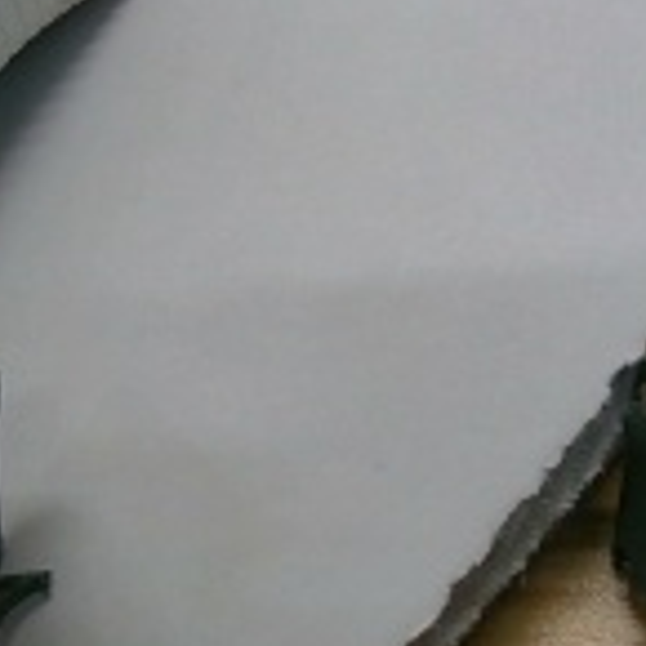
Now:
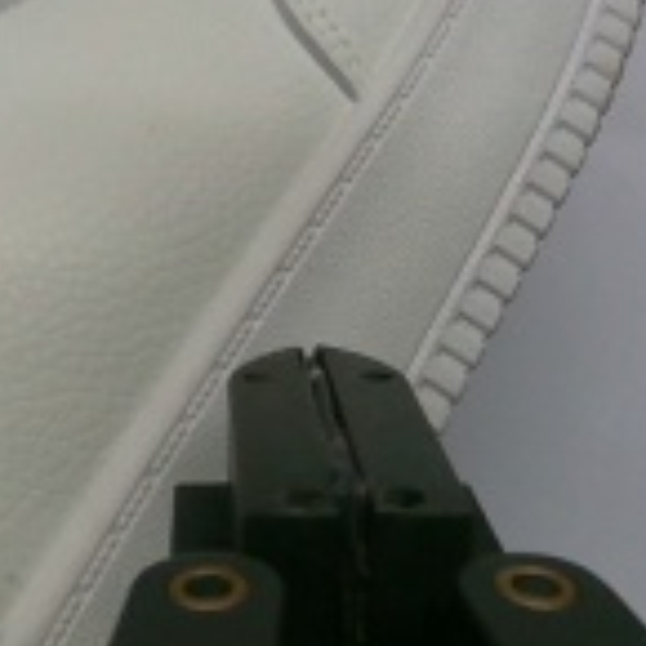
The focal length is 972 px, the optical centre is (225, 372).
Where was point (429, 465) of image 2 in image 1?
on the gripper
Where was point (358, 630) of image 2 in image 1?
on the gripper
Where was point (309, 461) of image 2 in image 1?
on the gripper
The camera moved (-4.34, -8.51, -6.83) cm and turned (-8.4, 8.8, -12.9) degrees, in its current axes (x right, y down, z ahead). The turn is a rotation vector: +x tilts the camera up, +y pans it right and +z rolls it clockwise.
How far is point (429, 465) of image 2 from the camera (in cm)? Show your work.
In image 1: it moves with the camera, so can't triangulate
Depth: about 8.4 cm
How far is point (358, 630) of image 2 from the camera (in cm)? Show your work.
In image 1: it moves with the camera, so can't triangulate
Depth: about 7.9 cm
